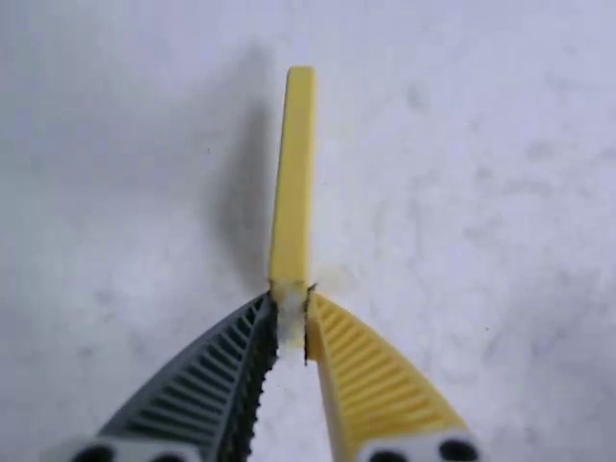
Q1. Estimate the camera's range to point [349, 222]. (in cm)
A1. From the lens, point [349, 222] is about 16.6 centimeters away.

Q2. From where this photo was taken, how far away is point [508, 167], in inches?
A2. From the viewpoint of this photo, point [508, 167] is 6.3 inches away.

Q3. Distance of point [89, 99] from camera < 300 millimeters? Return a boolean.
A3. true

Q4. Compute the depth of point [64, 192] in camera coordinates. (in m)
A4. The camera is separated from point [64, 192] by 0.163 meters.

